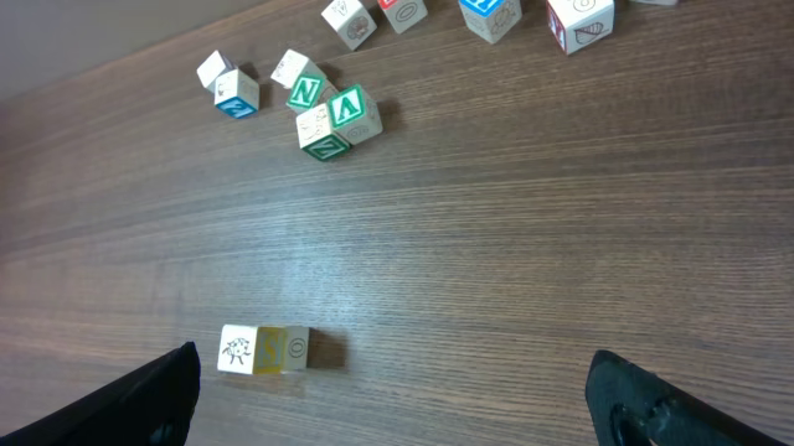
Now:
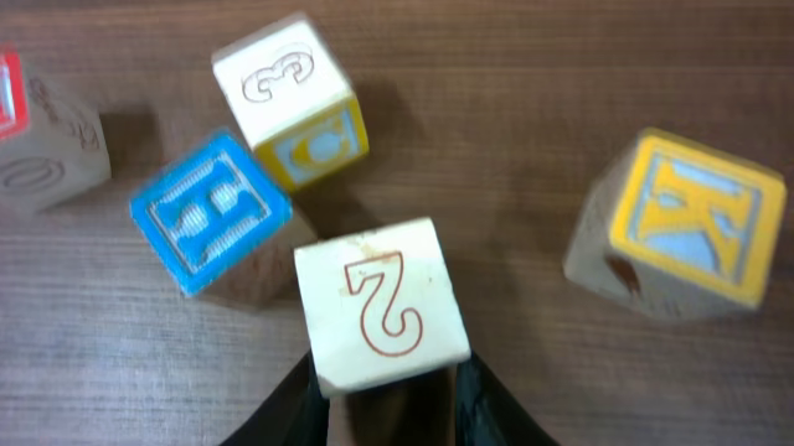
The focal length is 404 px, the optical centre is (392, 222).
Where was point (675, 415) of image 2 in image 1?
[673, 36]
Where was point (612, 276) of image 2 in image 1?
out of view
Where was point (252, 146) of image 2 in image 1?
out of view
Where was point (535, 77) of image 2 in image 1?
out of view
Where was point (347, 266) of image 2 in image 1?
out of view
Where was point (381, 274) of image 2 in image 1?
out of view
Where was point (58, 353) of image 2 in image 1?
[425, 73]
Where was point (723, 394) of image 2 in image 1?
[696, 25]
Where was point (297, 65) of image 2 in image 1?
out of view
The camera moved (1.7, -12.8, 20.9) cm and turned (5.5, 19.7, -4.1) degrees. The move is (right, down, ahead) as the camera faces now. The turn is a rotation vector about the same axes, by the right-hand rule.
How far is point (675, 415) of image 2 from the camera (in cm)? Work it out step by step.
Match in image 1: (673, 36)
Lens distortion: small
Without the rotation = (673, 36) rotated by (-5.5, -19.7, 4.1) degrees = (504, 117)
Parallax in y = 117 - 415 = -298 px
Pixels from centre = 117 - 222 = -105 px
Depth = (focal length * move down - pixels from centre * move ahead) / parallax = (404 * (-12.8) - (-105) * 20.9) / (-298) = (-5171.2 - (-2194.5)) / (-298) = -2976.7 / (-298) = 10.0 cm
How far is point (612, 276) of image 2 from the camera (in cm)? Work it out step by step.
Match in image 1: out of view, so can't triangulate
Depth ~ 9.7 cm
